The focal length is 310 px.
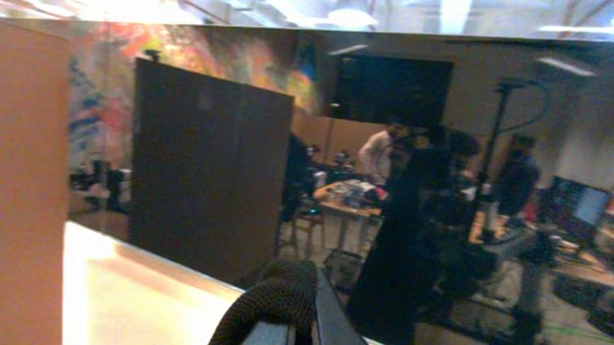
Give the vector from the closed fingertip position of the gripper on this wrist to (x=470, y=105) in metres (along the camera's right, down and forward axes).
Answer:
(0.205, -0.118, 0.292)

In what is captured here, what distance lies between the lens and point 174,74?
1.865 feet

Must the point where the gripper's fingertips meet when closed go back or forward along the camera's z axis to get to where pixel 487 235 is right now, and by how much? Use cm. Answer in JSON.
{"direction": "forward", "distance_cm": 29.9}

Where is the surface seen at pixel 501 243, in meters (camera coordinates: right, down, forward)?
(0.244, 0.089, 0.389)

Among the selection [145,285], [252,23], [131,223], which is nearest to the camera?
[252,23]

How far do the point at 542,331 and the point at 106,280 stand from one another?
72.7 centimetres

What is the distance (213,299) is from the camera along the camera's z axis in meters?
0.527

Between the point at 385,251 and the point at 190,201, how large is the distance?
0.363 metres

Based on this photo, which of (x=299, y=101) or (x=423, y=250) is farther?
(x=299, y=101)

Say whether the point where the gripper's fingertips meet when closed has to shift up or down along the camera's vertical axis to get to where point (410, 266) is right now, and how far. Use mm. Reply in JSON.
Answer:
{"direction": "down", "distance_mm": 98}

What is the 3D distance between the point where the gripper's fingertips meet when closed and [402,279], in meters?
0.390

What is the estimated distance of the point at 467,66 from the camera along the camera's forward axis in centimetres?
38.5

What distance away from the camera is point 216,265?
22.58 inches

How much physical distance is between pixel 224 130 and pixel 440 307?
0.430 meters

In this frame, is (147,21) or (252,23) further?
(147,21)

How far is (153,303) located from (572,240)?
649 mm

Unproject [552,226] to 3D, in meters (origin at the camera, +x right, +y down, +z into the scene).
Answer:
(0.291, 0.064, 0.367)

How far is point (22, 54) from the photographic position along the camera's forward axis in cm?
49.6

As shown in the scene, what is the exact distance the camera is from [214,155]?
0.553m

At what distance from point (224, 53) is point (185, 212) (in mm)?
299

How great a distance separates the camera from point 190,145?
0.571 m

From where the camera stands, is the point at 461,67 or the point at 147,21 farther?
the point at 147,21

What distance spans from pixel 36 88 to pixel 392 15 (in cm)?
58.4

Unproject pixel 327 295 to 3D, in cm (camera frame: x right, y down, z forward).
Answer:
(0.5, 2.9, 7.3)

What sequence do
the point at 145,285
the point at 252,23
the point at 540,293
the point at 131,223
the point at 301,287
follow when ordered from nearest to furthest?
the point at 301,287
the point at 540,293
the point at 252,23
the point at 145,285
the point at 131,223

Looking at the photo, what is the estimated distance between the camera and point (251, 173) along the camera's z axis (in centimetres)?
52.8

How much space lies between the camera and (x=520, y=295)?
0.387m
